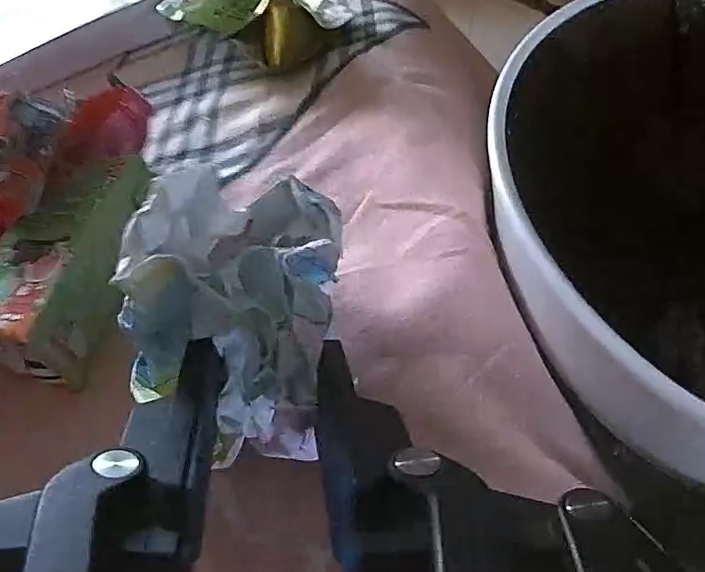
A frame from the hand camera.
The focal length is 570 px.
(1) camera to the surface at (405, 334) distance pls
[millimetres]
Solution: 148
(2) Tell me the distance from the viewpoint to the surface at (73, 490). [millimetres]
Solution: 70
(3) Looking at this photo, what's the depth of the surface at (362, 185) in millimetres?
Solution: 188
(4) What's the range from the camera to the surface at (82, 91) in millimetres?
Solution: 305
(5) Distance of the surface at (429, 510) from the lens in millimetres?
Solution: 76
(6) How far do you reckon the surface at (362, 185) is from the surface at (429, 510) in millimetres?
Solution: 129
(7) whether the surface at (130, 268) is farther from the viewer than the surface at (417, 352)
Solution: No.
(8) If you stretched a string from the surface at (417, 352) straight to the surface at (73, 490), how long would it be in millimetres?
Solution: 93
